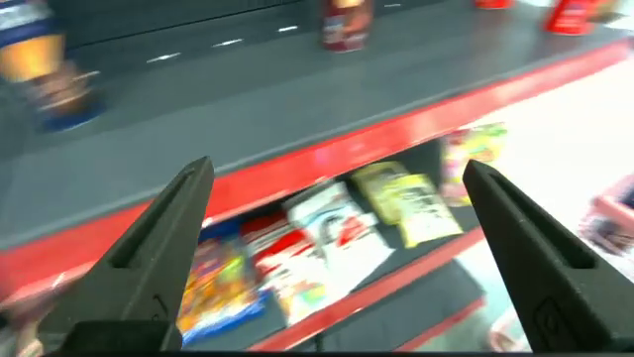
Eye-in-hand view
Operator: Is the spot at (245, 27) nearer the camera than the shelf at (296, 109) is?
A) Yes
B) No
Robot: B) No
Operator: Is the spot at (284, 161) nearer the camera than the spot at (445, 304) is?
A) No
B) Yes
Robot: B) Yes
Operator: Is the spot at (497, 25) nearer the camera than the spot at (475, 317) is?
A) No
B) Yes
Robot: B) Yes
